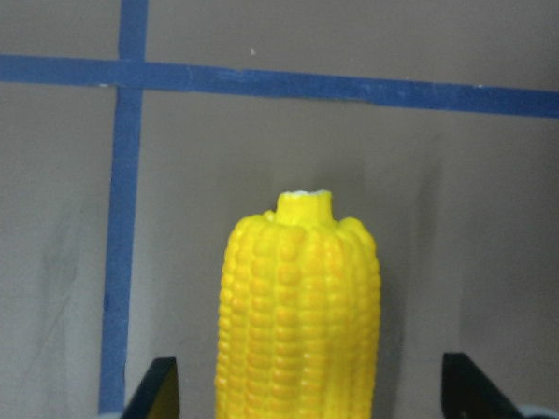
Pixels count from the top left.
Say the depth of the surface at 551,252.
166mm
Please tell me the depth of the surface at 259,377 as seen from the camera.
125mm
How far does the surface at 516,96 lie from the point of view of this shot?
162mm
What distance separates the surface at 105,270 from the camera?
166mm
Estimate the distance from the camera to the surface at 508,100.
162mm
